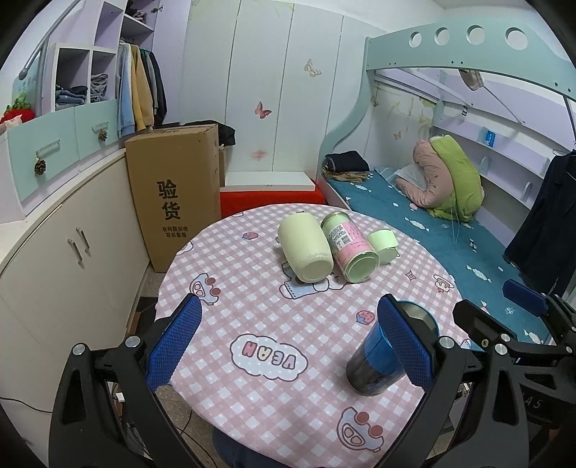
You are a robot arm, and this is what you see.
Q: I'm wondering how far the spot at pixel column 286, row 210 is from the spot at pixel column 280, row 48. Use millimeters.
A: 1453 mm
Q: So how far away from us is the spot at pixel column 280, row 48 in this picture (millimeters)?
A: 1206 mm
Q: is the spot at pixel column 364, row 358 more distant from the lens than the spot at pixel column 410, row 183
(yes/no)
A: No
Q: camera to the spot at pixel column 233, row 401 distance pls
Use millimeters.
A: 191 mm
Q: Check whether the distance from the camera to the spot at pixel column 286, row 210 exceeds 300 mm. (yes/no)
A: Yes
